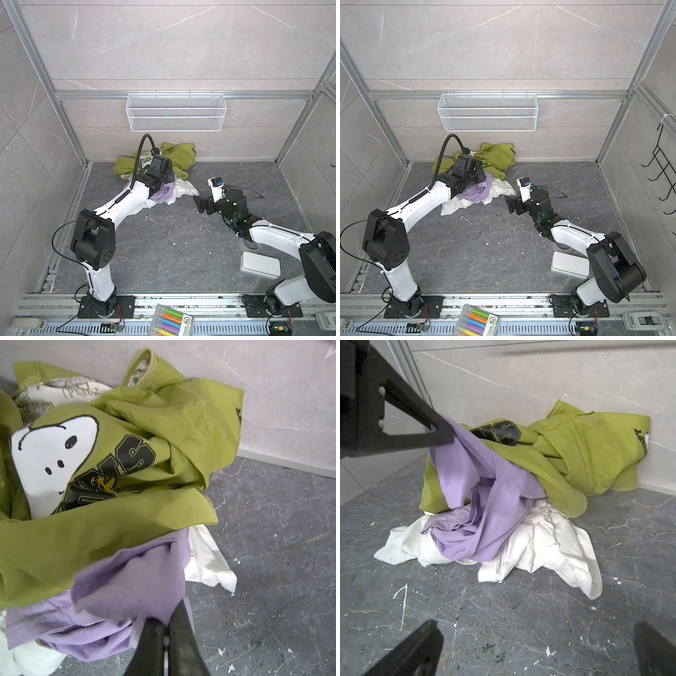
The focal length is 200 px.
> Say whether the arm needs to shift left or right to align with the green shirt at <590, 456>.
right
> Relative to the gripper, how far over to the left or right is the purple cloth at <480, 511> (cm)?
left by 7.5 centimeters
> The purple cloth at <480, 511> — how far ahead of the fingertips along the approach axis (cm)?
around 18.7 centimeters
> Along the approach vector, what's the offset from the TCP to the green shirt at <590, 456> (cm)?
around 26.9 centimeters
